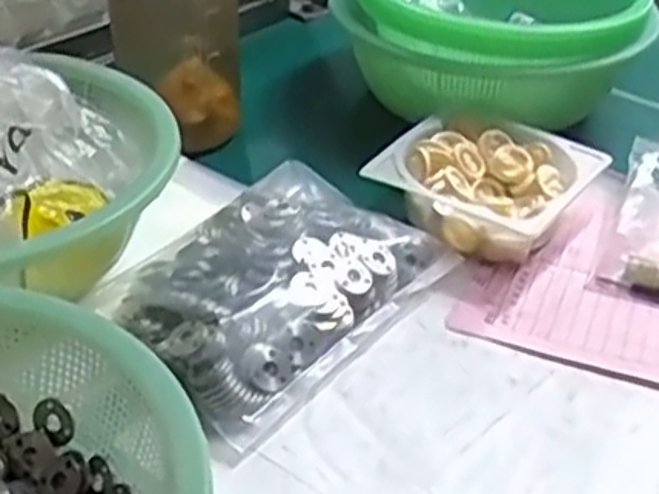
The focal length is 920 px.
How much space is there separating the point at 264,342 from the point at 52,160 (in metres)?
0.124

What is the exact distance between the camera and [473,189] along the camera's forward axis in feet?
1.488

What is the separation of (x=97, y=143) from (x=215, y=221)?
6.5 cm

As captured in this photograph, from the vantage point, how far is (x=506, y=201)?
1.450 feet

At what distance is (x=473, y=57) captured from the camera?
482 mm

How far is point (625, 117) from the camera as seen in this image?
571mm

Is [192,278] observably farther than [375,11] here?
No

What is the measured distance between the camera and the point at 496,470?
0.329 meters

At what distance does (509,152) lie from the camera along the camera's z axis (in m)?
0.459

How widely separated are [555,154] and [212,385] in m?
0.218

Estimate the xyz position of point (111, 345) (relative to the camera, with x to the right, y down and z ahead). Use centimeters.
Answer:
(-7.0, 3.2, 29.2)

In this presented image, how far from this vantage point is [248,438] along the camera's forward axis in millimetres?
336

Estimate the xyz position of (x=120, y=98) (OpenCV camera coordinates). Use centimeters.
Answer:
(-9.9, -7.0, 43.2)

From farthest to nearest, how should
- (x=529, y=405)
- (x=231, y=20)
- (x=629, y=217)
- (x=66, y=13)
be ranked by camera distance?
(x=66, y=13) → (x=231, y=20) → (x=629, y=217) → (x=529, y=405)

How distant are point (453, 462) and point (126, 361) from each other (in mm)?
125

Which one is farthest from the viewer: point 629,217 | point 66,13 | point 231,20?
point 66,13

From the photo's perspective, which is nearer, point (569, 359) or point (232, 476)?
point (232, 476)

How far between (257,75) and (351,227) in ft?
0.842

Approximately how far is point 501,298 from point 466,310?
0.064ft

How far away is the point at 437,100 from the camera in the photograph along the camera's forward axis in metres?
0.505

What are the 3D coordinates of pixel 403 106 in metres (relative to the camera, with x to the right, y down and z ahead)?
(0.043, -0.082, 0.535)

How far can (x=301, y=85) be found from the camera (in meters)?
0.614

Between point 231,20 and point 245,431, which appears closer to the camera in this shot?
point 245,431
